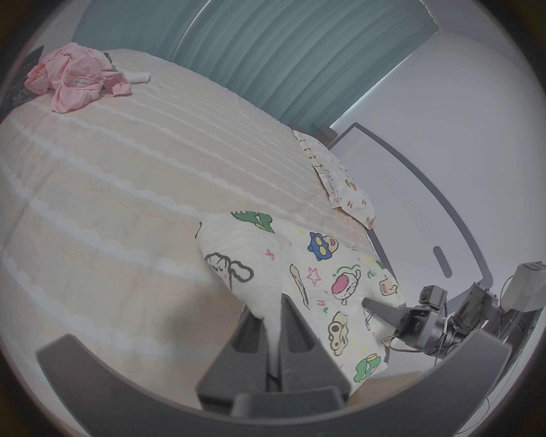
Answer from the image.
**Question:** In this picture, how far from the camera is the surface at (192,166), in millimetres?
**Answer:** 220

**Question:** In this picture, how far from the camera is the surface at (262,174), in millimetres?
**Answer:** 349

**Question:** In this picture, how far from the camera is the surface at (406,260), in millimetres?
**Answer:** 547

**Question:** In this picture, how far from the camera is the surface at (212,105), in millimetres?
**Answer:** 440

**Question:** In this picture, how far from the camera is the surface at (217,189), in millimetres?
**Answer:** 229

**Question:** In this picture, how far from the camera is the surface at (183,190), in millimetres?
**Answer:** 186

